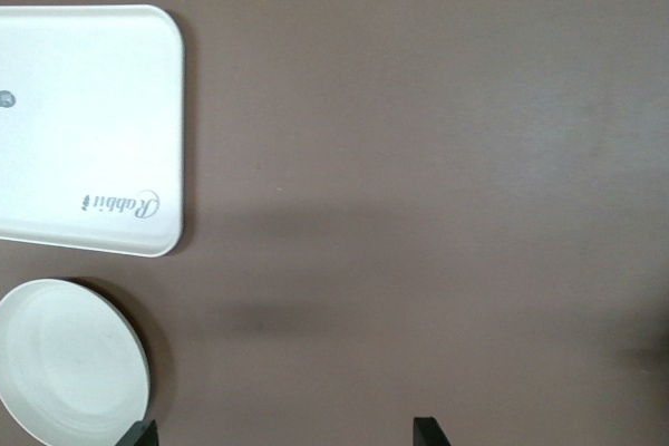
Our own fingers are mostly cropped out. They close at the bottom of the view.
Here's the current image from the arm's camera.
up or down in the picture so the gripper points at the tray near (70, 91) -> up
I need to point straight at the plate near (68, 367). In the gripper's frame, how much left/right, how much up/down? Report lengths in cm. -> left 25.9 cm, then down 8.4 cm
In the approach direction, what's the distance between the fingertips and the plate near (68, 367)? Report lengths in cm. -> 30.4 cm
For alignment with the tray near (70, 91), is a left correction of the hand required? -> yes
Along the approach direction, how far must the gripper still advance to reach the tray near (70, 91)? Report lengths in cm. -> 27.0 cm
